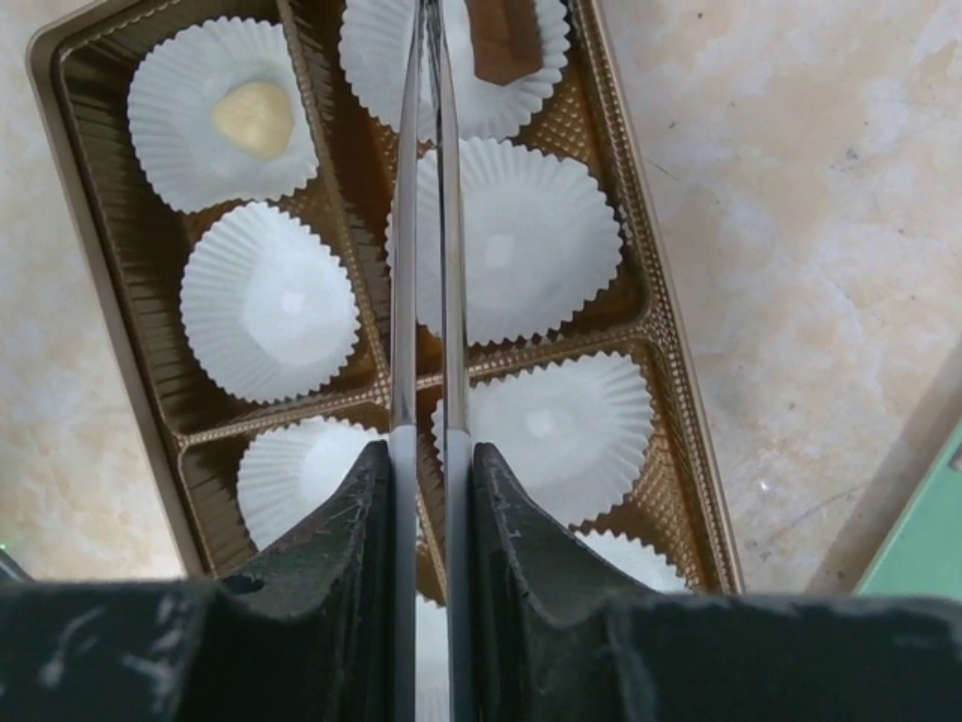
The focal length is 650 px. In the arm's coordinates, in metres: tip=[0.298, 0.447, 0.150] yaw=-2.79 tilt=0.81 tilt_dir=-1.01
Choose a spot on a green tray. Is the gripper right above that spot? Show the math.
Green tray: pixel (958, 557)
Going straight down, the gripper lands at: (500, 397)
Gap right in the image ≈ 0.169 m
Gap up in the image ≈ -0.058 m
Image right, in the arm's axes = (cos(yaw), sin(yaw)) = (cos(-2.79), sin(-2.79)) = (-0.939, -0.344)
Image up, in the arm's axes = (-sin(yaw), cos(yaw)) = (0.344, -0.939)
Move = gap right × image right + gap up × image up = 0.169 × (-0.939, -0.344) + (-0.058) × (0.344, -0.939) = (-0.179, -0.004) m
New position = tip + move = (0.298, 0.447) + (-0.179, -0.004) = (0.119, 0.443) m
Distance to move = √((-0.179)² + (-0.004)²) = 0.179 m
Lined up (within 0.02 m)? 0.179 ≥ 0.02, so no
